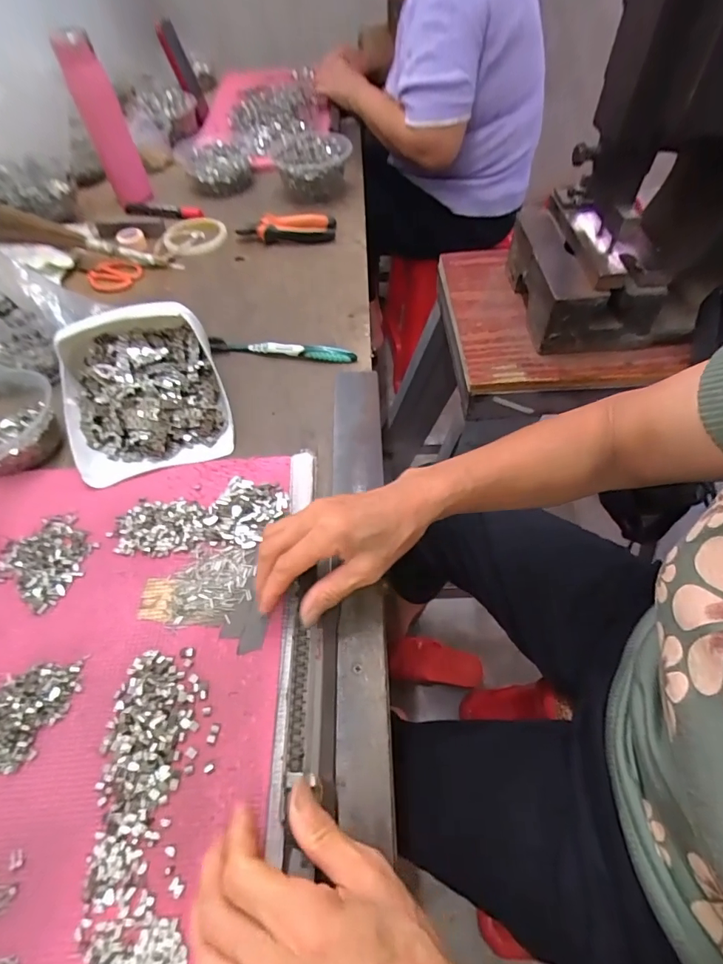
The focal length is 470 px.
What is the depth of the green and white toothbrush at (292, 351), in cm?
55.8
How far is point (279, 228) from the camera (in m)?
0.692
